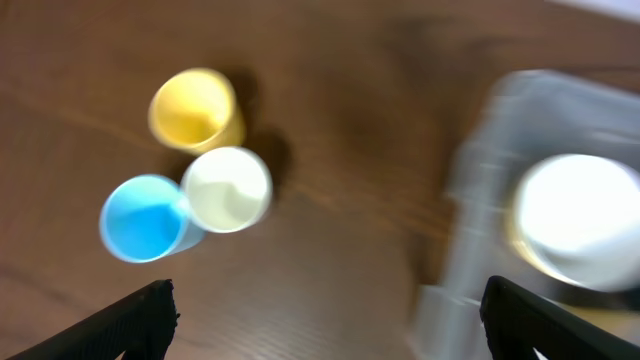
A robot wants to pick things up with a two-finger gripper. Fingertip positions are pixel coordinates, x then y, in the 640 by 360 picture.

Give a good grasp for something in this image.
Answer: [[177, 171], [204, 241]]

